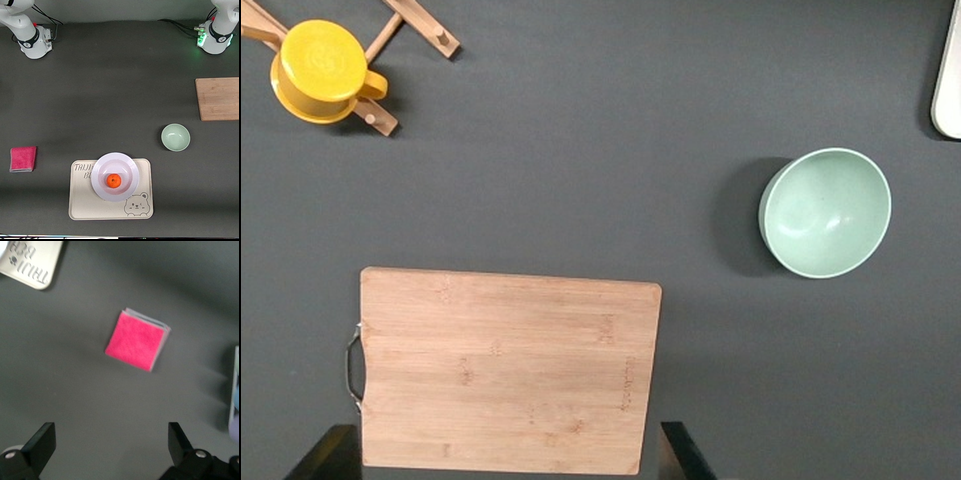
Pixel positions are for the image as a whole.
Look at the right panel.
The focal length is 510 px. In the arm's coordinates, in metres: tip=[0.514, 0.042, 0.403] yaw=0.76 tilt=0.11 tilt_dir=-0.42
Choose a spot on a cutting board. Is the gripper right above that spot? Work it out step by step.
Cutting board: pixel (507, 370)
Where the gripper would land: (518, 250)
Error right in the image ≈ -0.018 m
Error up in the image ≈ -0.136 m
Image right, in the arm's axes = (cos(yaw), sin(yaw)) = (cos(0.76), sin(0.76)) = (0.725, 0.689)
Image up, in the arm's axes = (-sin(yaw), cos(yaw)) = (-0.689, 0.725)
Move = error right * image right + error up * image up = -0.018 * (0.725, 0.689) + (-0.136) * (-0.689, 0.725) = (0.081, -0.111) m
Target = tip + move = (0.514, 0.042) + (0.081, -0.111) = (0.595, -0.069) m
Distance to move = sqrt(0.081^2 + (-0.111)^2) = 0.137 m
Lined up (within 0.02 m)? 0.137 >= 0.02, so no
